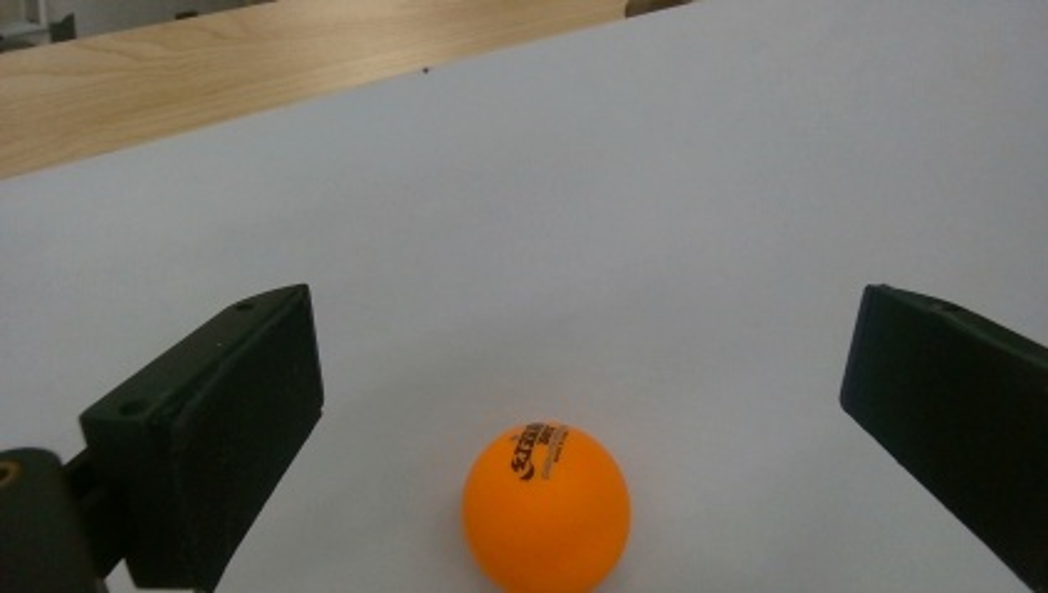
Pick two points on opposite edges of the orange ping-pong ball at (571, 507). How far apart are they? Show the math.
Actual span ≈ 3.8 cm
Endpoints: (463, 507), (631, 507)
Span in pixels = 631 − 463 = 168 px
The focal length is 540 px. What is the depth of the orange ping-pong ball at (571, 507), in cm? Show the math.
Depth = focal length × actual span / span in pixels = 540 × 3.8 / 168 = 12.2 cm
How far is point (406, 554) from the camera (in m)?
0.141
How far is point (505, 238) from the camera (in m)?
0.192
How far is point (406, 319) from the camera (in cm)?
17.4
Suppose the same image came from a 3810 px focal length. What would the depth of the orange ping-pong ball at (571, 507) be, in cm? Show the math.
Depth = focal length × actual span / span in pixels = 3810 × 3.8 / 168 = 86.2 cm
